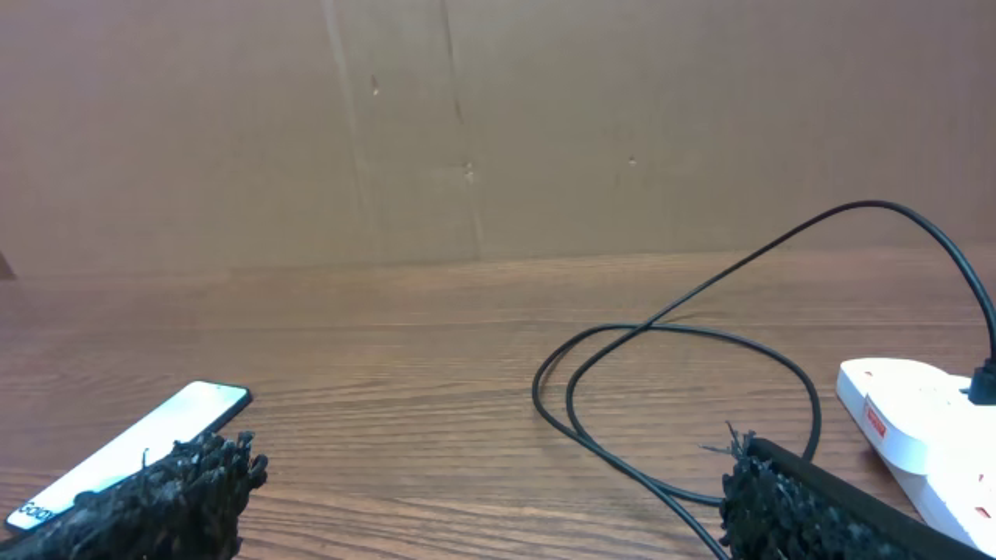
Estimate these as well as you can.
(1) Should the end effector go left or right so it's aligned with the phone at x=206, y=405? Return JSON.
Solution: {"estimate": "left"}
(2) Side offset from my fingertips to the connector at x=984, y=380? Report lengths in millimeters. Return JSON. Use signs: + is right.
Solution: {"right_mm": 259}
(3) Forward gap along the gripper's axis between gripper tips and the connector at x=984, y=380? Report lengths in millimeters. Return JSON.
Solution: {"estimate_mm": 149}
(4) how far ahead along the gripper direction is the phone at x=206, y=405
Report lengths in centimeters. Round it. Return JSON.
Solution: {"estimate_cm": 27}
